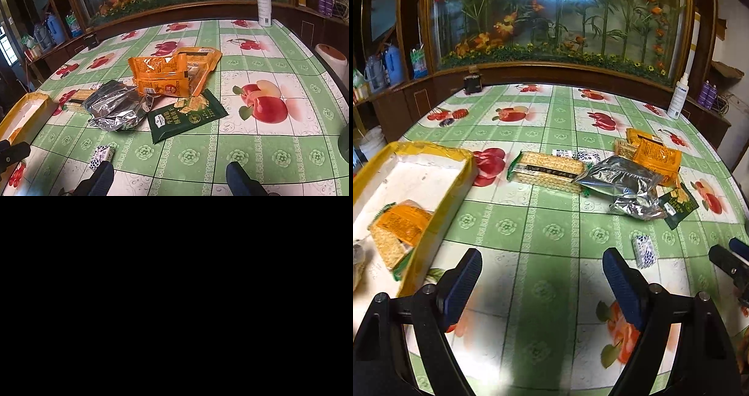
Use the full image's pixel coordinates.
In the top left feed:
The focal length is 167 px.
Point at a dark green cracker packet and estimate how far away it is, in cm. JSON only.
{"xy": [186, 116], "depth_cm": 19.9}
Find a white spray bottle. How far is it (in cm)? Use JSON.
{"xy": [264, 2], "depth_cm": 33.9}
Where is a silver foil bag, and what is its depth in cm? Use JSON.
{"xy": [116, 108], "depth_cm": 20.4}
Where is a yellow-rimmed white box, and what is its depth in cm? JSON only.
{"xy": [29, 100], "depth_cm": 36.2}
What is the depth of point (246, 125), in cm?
17.8
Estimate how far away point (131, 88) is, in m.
0.204
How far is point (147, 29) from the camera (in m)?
0.561
